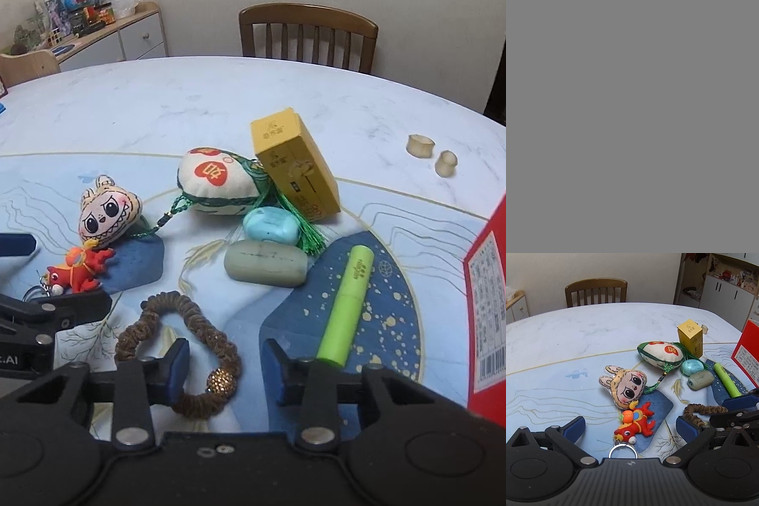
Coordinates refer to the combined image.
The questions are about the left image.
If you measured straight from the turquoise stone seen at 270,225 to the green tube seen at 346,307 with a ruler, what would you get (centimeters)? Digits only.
7.1
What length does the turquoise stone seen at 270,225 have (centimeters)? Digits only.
3.8
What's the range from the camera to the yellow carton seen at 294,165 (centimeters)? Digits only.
18.4
